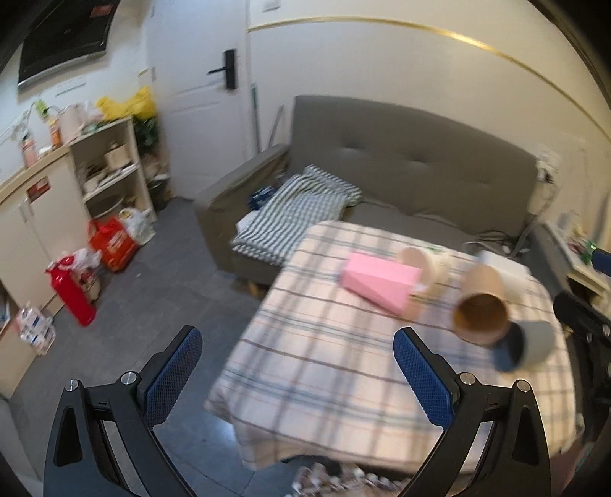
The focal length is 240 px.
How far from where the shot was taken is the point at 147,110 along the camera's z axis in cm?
111.8

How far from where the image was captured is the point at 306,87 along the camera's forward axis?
2.906 feet

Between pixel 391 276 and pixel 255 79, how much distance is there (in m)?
1.220

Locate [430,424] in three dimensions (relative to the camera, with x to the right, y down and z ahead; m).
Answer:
(0.144, 0.174, 0.177)

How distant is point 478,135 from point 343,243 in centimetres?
82.4

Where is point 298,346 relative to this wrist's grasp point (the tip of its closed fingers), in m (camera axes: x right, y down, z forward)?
(0.001, 0.064, 0.133)

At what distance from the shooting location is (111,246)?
1.007 m

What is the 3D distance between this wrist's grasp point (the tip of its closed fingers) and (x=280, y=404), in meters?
0.137

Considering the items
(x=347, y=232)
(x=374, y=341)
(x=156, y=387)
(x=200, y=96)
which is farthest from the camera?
(x=200, y=96)

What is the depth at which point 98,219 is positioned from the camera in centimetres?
98.4

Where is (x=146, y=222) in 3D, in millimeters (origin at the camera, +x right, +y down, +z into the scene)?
(-982, -259, 1292)

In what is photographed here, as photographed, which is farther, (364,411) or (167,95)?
(167,95)

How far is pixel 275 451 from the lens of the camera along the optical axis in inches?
8.10

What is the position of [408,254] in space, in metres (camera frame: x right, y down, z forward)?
(0.163, -0.012, 0.316)

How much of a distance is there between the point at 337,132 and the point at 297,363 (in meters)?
0.933

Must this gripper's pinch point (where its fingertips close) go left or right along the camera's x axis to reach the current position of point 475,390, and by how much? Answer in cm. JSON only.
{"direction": "right", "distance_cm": 6.3}

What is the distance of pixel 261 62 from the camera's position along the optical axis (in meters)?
0.861

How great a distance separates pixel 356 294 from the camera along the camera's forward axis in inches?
12.79

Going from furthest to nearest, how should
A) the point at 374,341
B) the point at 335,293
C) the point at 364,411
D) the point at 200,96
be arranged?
1. the point at 200,96
2. the point at 335,293
3. the point at 374,341
4. the point at 364,411

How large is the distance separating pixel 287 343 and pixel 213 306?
75.5cm

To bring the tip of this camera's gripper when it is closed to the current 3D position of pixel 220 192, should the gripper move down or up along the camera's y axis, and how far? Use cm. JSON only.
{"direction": "up", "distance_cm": 27.1}

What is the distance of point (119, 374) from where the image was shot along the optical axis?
2.124 feet

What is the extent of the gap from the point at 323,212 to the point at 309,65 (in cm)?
74.1

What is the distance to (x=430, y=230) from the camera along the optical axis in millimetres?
819

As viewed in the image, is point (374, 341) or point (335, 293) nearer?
point (374, 341)

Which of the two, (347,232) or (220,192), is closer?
(347,232)

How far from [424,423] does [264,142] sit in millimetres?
1299
